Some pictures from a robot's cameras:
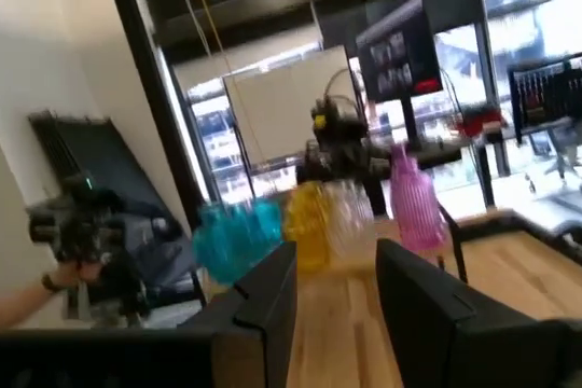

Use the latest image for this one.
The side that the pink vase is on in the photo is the right.
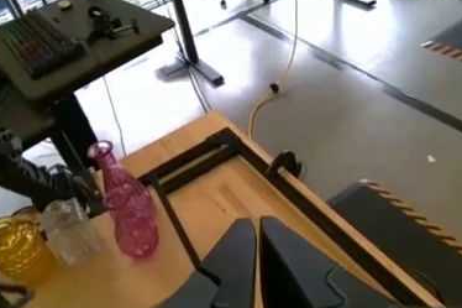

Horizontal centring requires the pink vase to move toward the right.
